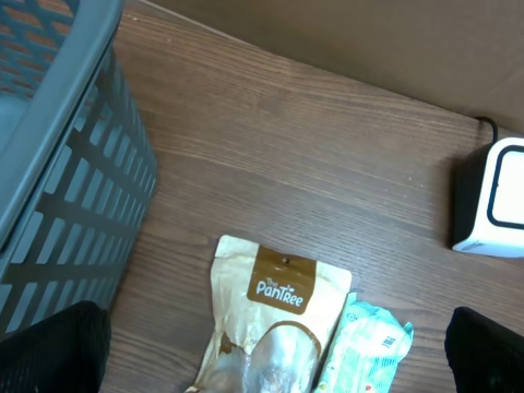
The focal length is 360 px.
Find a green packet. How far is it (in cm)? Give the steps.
Location: (372, 342)
Edges: (332, 341), (397, 365)
Span in pixels = √((397 - 332)² + (365 - 341)²) = 69 px
Physical span ≈ 7.4 cm
Distance from the camera = focal length · physical span / span in pixels = 360 · 7.4 / 69 = 38.6 cm
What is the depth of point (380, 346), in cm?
37.4
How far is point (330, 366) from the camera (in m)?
0.362
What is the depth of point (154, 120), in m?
0.438
